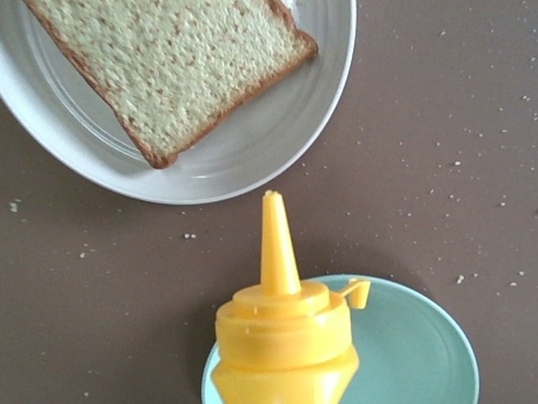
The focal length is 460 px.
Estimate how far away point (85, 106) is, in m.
0.26
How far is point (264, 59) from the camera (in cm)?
24.3
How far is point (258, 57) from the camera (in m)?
0.24
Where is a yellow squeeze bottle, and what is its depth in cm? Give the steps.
Position in the image: (283, 373)
Edges: (218, 346), (345, 387)
Apparent size = sqrt((345 - 218)^2 + (387 - 346)^2) = 133 px
Physical size: about 3.5 cm
Depth = focal length * physical size / apparent size = 460 * 3.5 / 133 = 12.1 cm
